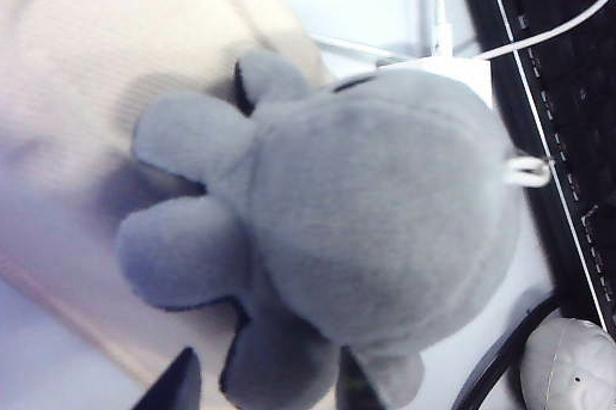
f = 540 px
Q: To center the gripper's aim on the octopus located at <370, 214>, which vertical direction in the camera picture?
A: Up
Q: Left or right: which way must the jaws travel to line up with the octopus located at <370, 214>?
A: Right
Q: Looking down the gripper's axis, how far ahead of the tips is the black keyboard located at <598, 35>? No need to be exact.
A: Around 22 cm
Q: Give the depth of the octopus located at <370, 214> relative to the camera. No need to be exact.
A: Around 9 cm
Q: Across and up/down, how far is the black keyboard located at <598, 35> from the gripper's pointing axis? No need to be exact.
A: 15 cm right, 2 cm down
